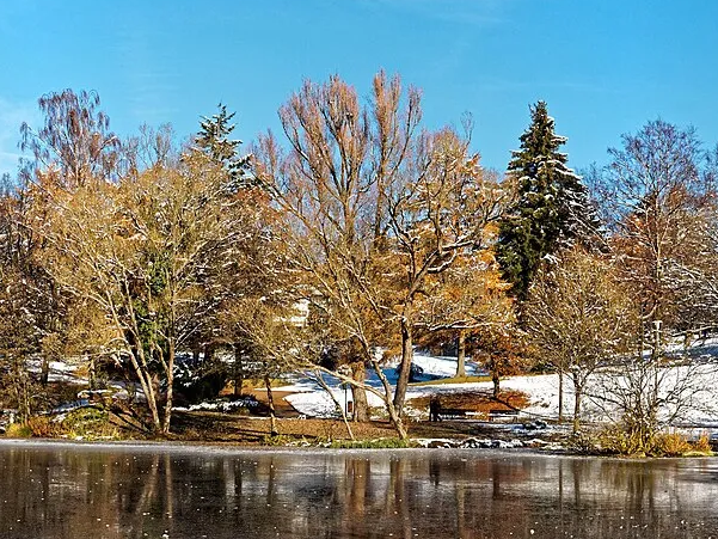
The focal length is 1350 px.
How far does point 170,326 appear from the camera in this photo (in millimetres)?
35829

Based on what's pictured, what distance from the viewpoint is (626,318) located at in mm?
30779

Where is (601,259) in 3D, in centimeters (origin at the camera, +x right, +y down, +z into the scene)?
(587, -24, 3598)

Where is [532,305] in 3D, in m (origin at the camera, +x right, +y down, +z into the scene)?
(4.16, 0.90, 35.44)

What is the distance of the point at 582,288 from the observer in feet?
106

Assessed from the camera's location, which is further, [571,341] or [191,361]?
[191,361]

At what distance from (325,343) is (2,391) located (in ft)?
36.6

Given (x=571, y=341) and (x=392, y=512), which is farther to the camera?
(x=571, y=341)

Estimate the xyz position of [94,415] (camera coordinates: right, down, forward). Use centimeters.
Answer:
(-742, 415, 3763)

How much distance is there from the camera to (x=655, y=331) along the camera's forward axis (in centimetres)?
3242

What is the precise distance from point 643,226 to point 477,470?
2786cm

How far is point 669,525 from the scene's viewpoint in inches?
644

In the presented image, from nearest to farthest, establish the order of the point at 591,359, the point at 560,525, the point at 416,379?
the point at 560,525 → the point at 591,359 → the point at 416,379

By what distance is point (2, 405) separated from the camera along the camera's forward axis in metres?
40.2

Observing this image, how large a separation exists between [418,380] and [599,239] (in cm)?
851

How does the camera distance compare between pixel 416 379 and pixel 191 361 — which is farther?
pixel 416 379

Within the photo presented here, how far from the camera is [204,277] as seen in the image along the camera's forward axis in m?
36.7

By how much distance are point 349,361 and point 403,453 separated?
986cm

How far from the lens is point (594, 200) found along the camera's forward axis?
62622mm

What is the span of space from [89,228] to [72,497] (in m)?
15.9

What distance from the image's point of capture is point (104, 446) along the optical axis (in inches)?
1272

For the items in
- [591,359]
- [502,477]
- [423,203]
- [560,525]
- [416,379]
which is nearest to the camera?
[560,525]

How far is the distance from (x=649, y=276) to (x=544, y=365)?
6.96 meters
